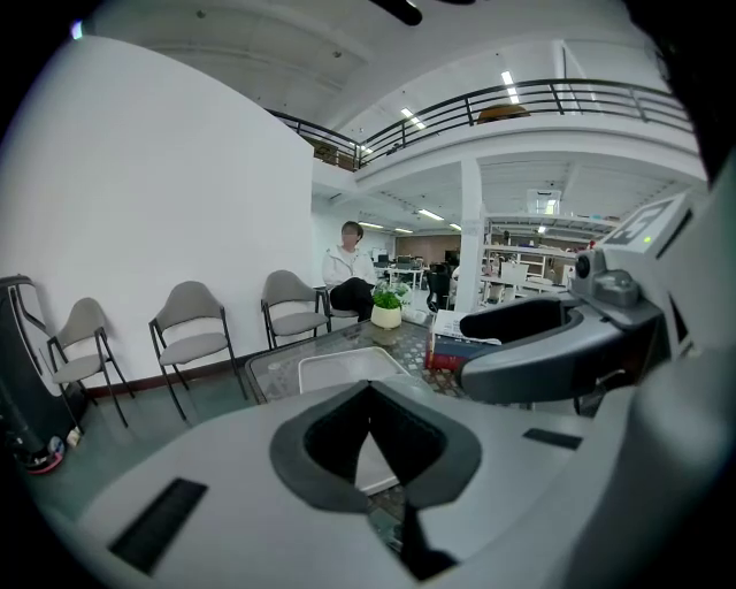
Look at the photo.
Query: If you stretched a string from the surface at (283, 185) straight to the surface at (285, 278), how long would it be? [cm] Format: JSON
Result: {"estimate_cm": 83}
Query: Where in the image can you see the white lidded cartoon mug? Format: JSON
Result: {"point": null}
